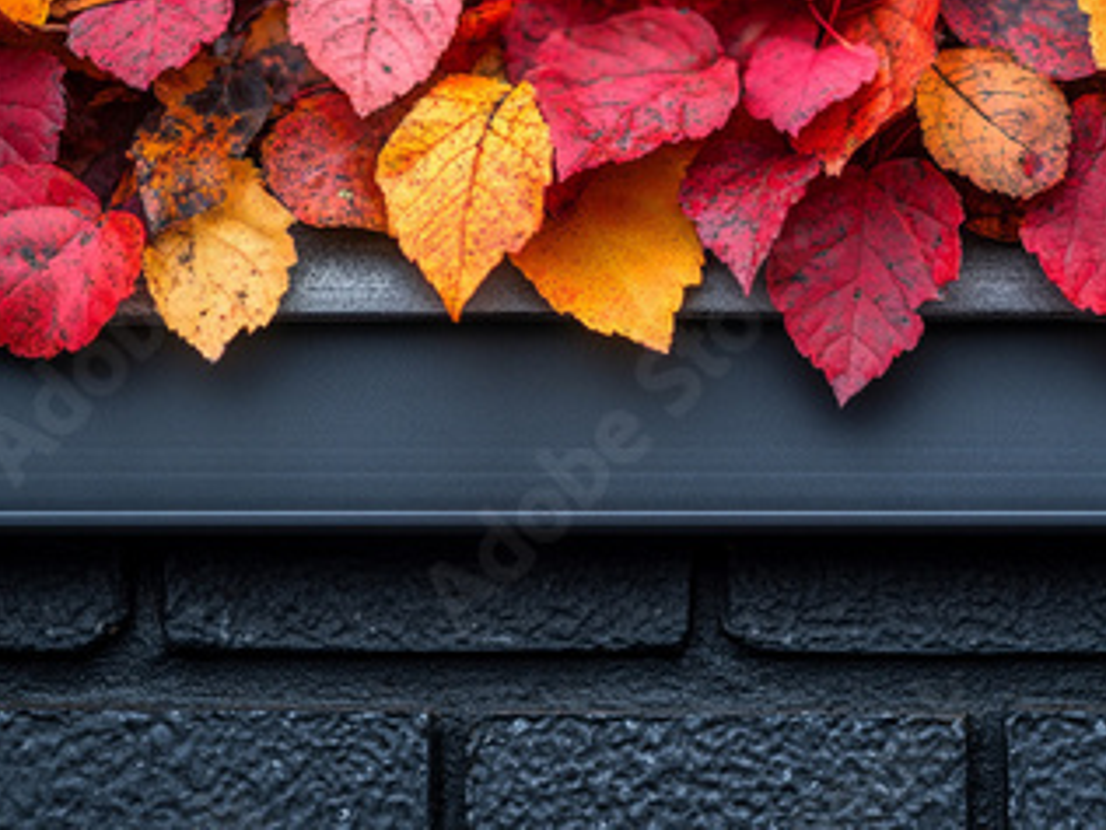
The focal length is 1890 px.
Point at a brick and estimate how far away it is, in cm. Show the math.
Position in the image: (425, 597)
Endpoints: (166, 597), (684, 597)
Apparent size = 684 - 166 = 518 px
Actual size ≈ 21.1 cm
Depth = focal length · actual size / apparent size = 1890 · 21.1 / 518 = 77.0 cm
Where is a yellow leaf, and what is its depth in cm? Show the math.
Position in the image: (467, 180)
Endpoints: (442, 302), (491, 78)
Apparent size = √((491 - 442)² + (302 - 78)²) = 229 px
Actual size ≈ 8.2 cm
Depth = focal length · actual size / apparent size = 1890 · 8.2 / 229 = 67.7 cm
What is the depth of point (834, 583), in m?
0.770
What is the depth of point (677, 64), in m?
0.697
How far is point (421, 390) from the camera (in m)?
0.734
